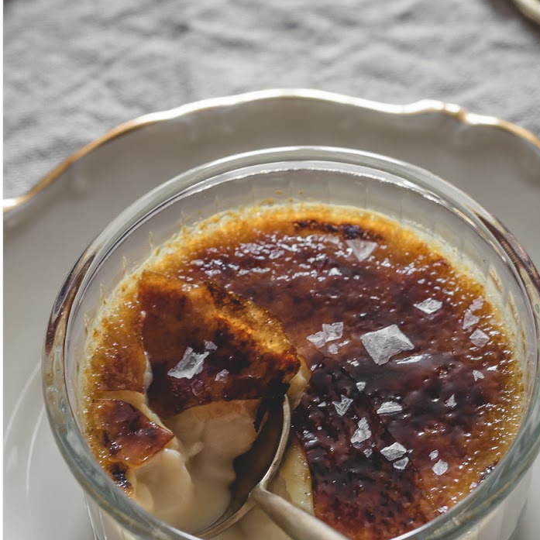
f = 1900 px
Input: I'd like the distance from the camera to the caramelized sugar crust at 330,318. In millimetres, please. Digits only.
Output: 376
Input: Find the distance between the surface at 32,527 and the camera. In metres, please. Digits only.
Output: 0.364
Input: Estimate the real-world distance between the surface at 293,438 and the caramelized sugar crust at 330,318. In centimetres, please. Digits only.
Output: 2.7
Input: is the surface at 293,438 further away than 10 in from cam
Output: Yep
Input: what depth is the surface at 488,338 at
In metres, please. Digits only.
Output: 0.378
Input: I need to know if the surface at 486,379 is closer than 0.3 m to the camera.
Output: Nope
